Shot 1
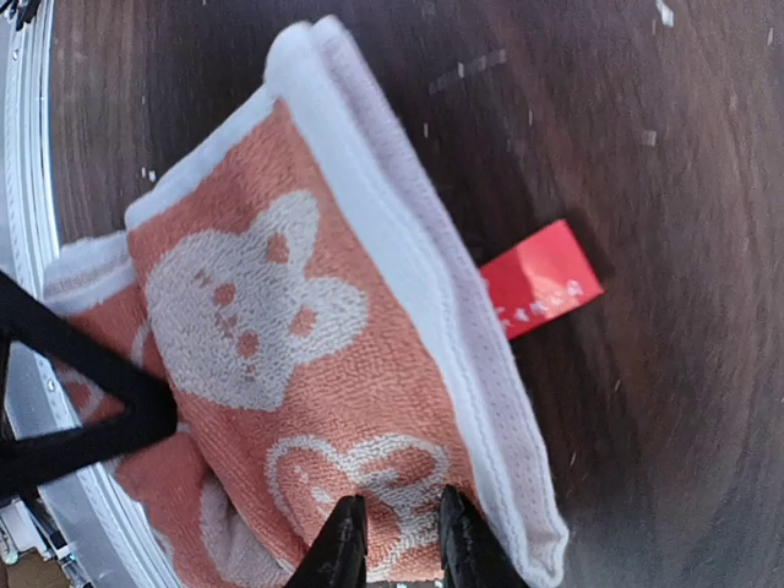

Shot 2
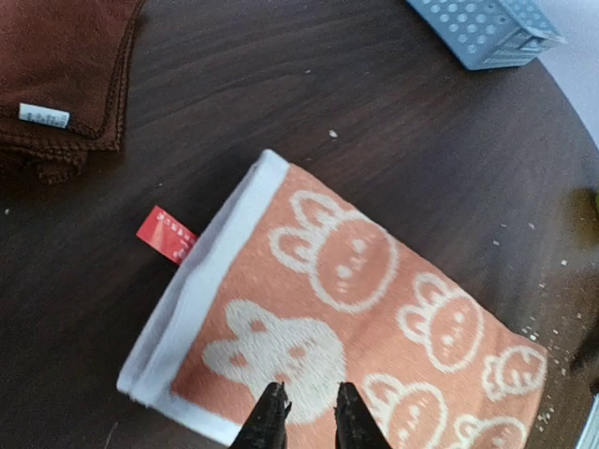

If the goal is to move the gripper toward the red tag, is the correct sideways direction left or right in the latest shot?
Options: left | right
left
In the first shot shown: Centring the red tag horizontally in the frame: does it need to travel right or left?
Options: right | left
left
